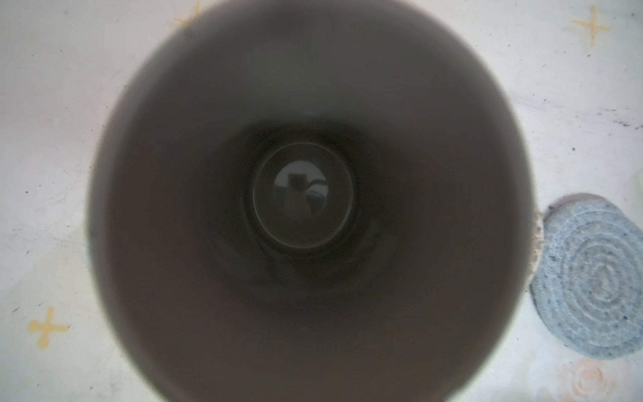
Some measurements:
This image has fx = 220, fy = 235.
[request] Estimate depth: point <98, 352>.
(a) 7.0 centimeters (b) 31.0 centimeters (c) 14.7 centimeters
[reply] (c) 14.7 centimeters
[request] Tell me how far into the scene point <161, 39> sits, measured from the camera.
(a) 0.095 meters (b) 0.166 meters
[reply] (b) 0.166 meters
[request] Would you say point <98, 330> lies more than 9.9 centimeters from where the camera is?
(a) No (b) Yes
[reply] (b) Yes
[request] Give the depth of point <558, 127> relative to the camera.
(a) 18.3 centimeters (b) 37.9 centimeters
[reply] (a) 18.3 centimeters
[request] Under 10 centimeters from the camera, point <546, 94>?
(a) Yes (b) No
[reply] (b) No
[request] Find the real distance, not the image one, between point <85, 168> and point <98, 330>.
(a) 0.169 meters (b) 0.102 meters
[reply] (b) 0.102 meters
